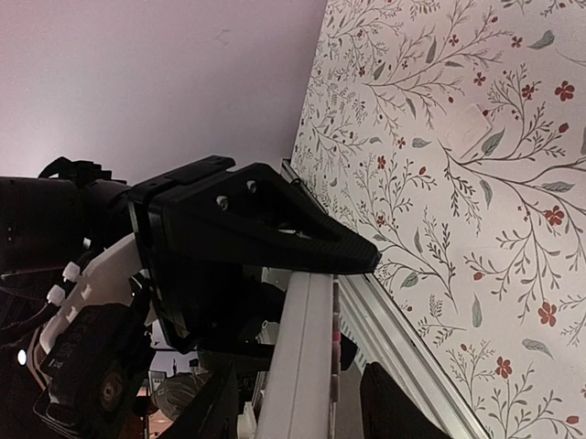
Q1. Please report the left/right offset of the small flat white cover plate at 472,128 from the gripper. Reply in plain English.
A1. 6.6 inches to the right, roughly.

Q2. With 4 inches more along my pointing direction, would I still be short of the small flat white cover plate at 472,128? (yes/no)
A2. yes

Q3. The remote at 302,367 — depth? Reply in plain English.
A3. Looks like 3.2 inches.

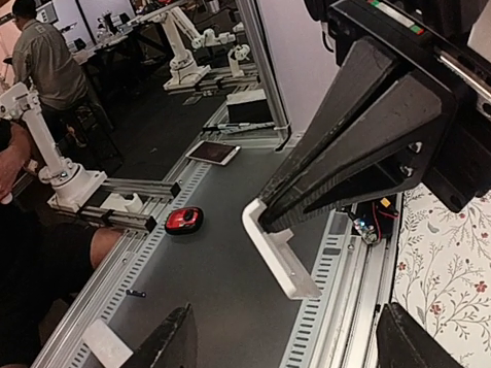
Q4. Please report the left/right offset of the plate at 278,253 from the gripper. Reply in plain English.
A4. 0.1 inches to the left, roughly.

Q5. With 2 inches more along my pointing direction, would I still be short of the plate at 278,253? (yes/no)
A5. no

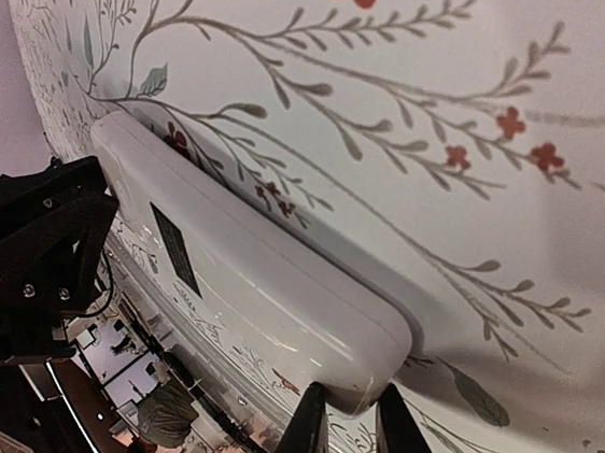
Q6. Please report the left/right offset of the remote at 248,266 from the gripper. Reply in plain English.
A6. 0.9 inches to the left, roughly.

